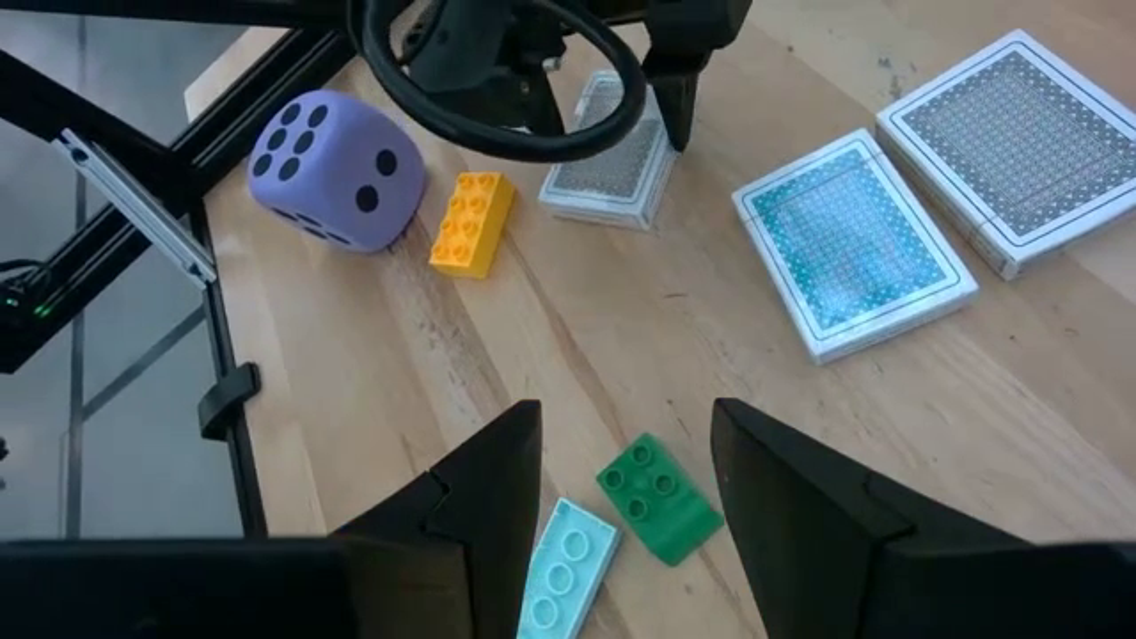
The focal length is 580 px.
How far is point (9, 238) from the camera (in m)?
2.69
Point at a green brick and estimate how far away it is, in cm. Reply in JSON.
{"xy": [657, 497], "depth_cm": 24.4}
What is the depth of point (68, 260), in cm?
55.7
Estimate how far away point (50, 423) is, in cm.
214.7
